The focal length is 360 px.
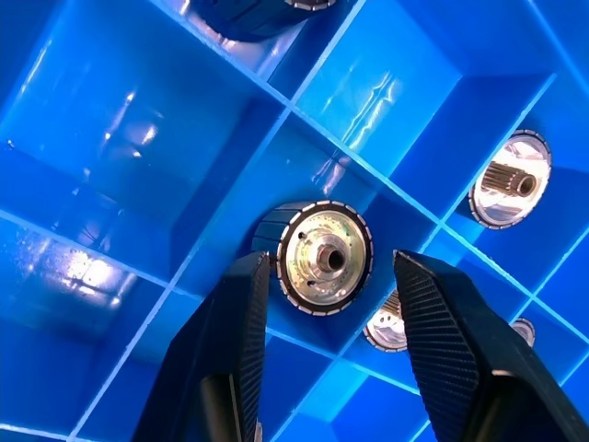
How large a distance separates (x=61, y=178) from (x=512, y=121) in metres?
0.140

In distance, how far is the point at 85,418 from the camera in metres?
0.099

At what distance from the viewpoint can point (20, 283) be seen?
0.119 m

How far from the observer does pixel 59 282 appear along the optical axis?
4.80 inches

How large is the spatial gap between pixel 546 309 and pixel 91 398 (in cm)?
16.4

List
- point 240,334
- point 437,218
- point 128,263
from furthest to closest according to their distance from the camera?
point 437,218, point 128,263, point 240,334

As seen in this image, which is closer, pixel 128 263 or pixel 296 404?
pixel 128 263

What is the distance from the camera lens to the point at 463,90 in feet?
0.445

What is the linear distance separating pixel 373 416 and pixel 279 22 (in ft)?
0.544

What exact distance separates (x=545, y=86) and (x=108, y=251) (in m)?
0.136

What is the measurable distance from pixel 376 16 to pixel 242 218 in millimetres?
84

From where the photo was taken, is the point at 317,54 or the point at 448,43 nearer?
the point at 317,54

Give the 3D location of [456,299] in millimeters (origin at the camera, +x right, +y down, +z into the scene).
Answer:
(33, 16, 72)

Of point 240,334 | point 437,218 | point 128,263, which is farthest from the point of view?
point 437,218

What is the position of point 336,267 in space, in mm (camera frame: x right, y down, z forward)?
(16, 16, 125)

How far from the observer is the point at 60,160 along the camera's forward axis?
0.360ft

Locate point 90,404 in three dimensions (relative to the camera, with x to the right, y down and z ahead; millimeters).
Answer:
(-54, 50, 98)

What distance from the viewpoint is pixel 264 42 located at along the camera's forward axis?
0.376ft

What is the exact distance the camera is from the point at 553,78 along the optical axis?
11.1 cm

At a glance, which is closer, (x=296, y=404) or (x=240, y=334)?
(x=240, y=334)

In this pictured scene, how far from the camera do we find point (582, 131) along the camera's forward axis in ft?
0.417

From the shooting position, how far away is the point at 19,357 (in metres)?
0.112

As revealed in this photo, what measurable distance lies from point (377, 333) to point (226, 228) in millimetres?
69
